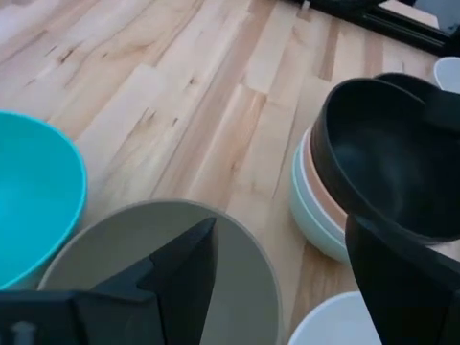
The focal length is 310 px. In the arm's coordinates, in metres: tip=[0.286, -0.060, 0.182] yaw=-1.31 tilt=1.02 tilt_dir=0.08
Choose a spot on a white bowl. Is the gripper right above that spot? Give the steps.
White bowl: pixel (337, 324)
Going straight down, the gripper lands at: (203, 332)
Offset right in the image ≈ 0.094 m
Offset up in the image ≈ 0.000 m
Image right, in the arm's axes = (cos(yaw), sin(yaw)) = (cos(-1.31), sin(-1.31)) = (0.258, -0.966)
Image up, in the arm's axes = (-sin(yaw), cos(yaw)) = (0.966, 0.258)
Move = offset right × image right + offset up × image up = 0.094 × (0.258, -0.966) + 0.000 × (0.966, 0.258) = (0.024, -0.091) m
Target = tip + move = (0.286, -0.060) + (0.024, -0.091) = (0.310, -0.151) m
Length of the move = √(0.024² + (-0.091)²) = 0.094 m
Lined up (within 0.02 m)? 0.094 ≥ 0.02, so no
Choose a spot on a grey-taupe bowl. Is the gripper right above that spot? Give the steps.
Grey-taupe bowl: pixel (118, 241)
Going straight down, the gripper lands at: (203, 332)
Offset right in the image ≈ -0.074 m
Offset up in the image ≈ 0.048 m
Image right, in the arm's axes = (cos(yaw), sin(yaw)) = (cos(-1.31), sin(-1.31)) = (0.258, -0.966)
Image up, in the arm's axes = (-sin(yaw), cos(yaw)) = (0.966, 0.258)
Move = offset right × image right + offset up × image up = -0.074 × (0.258, -0.966) + 0.048 × (0.966, 0.258) = (0.027, 0.084) m
Target = tip + move = (0.286, -0.060) + (0.027, 0.084) = (0.313, 0.024) m
Length of the move = √(0.027² + 0.084²) = 0.088 m
Lined up (within 0.02 m)? 0.088 ≥ 0.02, so no
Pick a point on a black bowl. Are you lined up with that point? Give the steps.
Black bowl: pixel (397, 172)
Going straight down, the gripper lands at: (203, 332)
Offset right in the image ≈ 0.162 m
Offset up in the image ≈ 0.132 m
Image right, in the arm's axes = (cos(yaw), sin(yaw)) = (cos(-1.31), sin(-1.31)) = (0.258, -0.966)
Image up, in the arm's axes = (-sin(yaw), cos(yaw)) = (0.966, 0.258)
Move = offset right × image right + offset up × image up = 0.162 × (0.258, -0.966) + 0.132 × (0.966, 0.258) = (0.169, -0.122) m
Target = tip + move = (0.286, -0.060) + (0.169, -0.122) = (0.455, -0.182) m
Length of the move = √(0.169² + (-0.122)²) = 0.208 m
Lined up (within 0.02 m)? 0.208 ≥ 0.02, so no
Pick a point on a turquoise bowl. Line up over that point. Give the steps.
Turquoise bowl: pixel (13, 172)
Going straight down, the gripper lands at: (203, 332)
Offset right in the image ≈ -0.175 m
Offset up in the image ≈ 0.109 m
Image right, in the arm's axes = (cos(yaw), sin(yaw)) = (cos(-1.31), sin(-1.31)) = (0.258, -0.966)
Image up, in the arm's axes = (-sin(yaw), cos(yaw)) = (0.966, 0.258)
Move = offset right × image right + offset up × image up = -0.175 × (0.258, -0.966) + 0.109 × (0.966, 0.258) = (0.060, 0.197) m
Target = tip + move = (0.286, -0.060) + (0.060, 0.197) = (0.346, 0.137) m
Length of the move = √(0.060² + 0.197²) = 0.206 m
Lined up already (within 0.02 m)? 0.206 ≥ 0.02, so no
